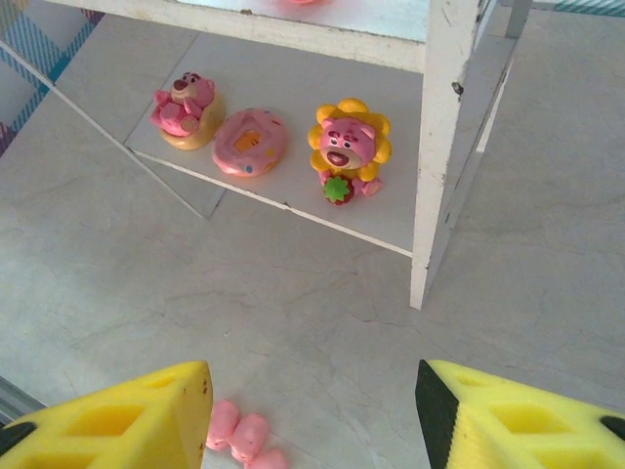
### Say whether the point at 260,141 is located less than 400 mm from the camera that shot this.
Yes

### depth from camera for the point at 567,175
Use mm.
Approximately 417 mm.

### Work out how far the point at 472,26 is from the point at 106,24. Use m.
~0.814 m

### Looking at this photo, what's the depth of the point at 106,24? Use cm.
It's about 70.3 cm away.

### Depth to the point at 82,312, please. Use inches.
About 19.2 in.

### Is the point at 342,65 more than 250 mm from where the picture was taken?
Yes

